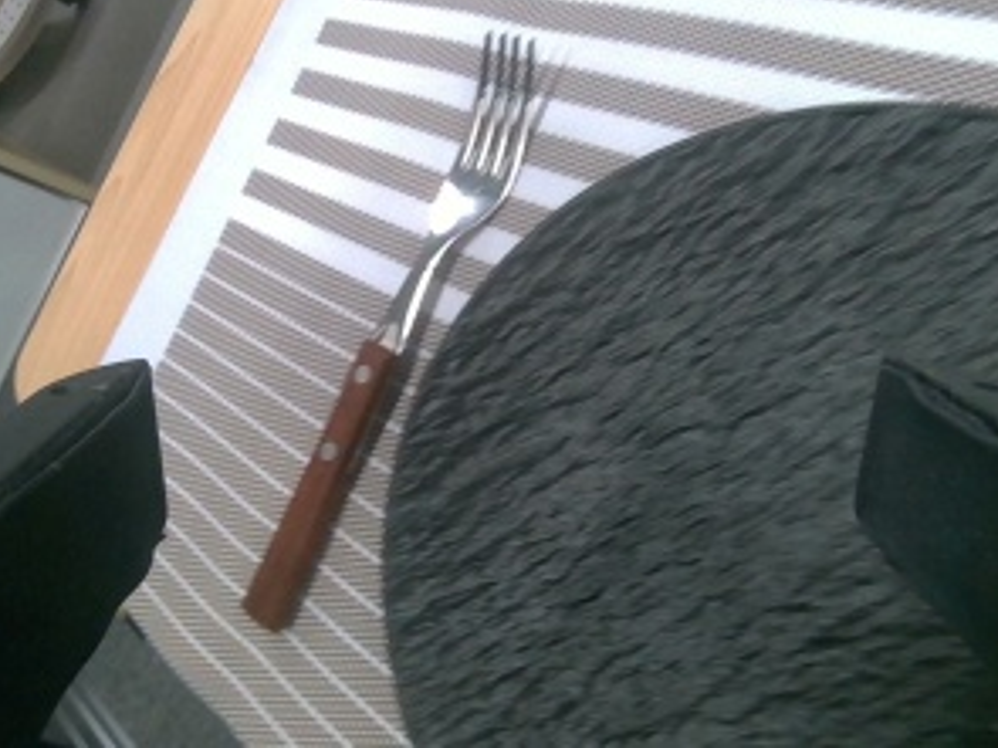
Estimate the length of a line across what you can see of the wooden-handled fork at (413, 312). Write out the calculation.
Actual size: about 21.2 cm
Opposite edges: (276, 632), (531, 38)
Size in pixels = sqrt((531 - 276)^2 + (632 - 38)^2) = 646 px
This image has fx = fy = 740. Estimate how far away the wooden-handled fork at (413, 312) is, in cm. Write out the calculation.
Distance from the camera = focal length * actual size / size in pixels = 740 * 21.2 / 646 = 24.3 cm
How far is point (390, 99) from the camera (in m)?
0.270
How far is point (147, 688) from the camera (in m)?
0.265
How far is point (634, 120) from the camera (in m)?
0.219
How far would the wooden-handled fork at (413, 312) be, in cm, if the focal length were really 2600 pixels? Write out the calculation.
Distance from the camera = focal length * actual size / size in pixels = 2600 * 21.2 / 646 = 85.3 cm
